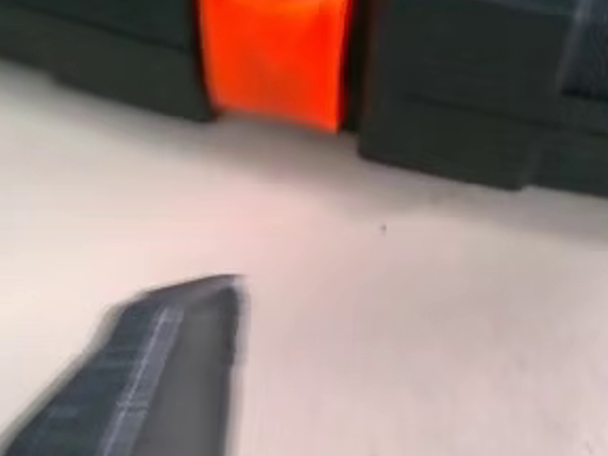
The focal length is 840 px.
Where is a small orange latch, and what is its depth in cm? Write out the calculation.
Location: (273, 32)
Endpoints: (198, 17), (344, 52)
Size in the image = √((344 − 198)² + (52 − 17)²) = 150 px
Physical size ≈ 3.1 cm
Depth = focal length × physical size ÷ size in the image = 840 × 3.1 ÷ 150 = 17.4 cm
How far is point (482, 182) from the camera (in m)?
0.190
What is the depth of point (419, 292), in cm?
18.1
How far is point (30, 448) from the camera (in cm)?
6.6
